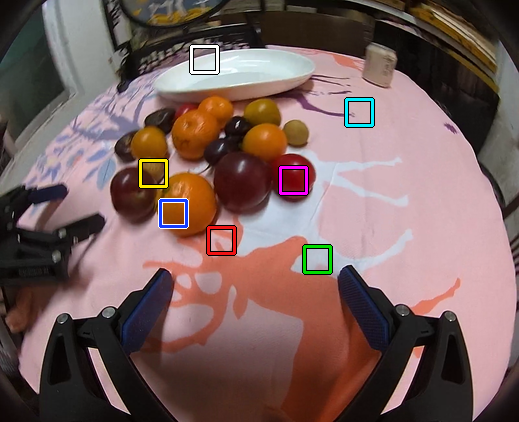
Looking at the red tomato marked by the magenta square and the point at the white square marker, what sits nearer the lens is the red tomato marked by the magenta square.
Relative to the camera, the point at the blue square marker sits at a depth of 109 mm.
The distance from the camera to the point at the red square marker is 128 mm.
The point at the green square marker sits 116 mm from the camera.
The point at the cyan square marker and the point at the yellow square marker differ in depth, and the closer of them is the point at the yellow square marker.
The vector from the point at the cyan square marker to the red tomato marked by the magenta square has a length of 177 mm.
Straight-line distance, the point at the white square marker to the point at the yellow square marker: 324 mm.
